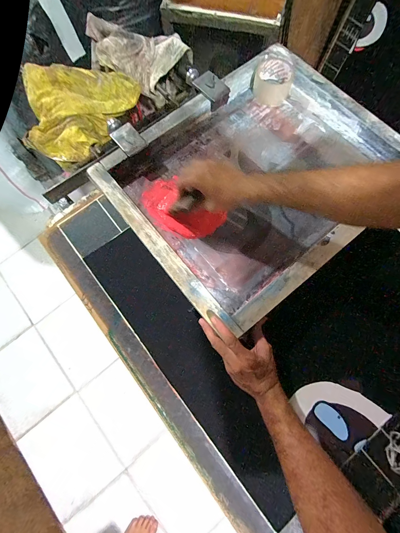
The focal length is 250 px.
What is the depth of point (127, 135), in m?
0.543
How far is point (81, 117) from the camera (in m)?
0.527
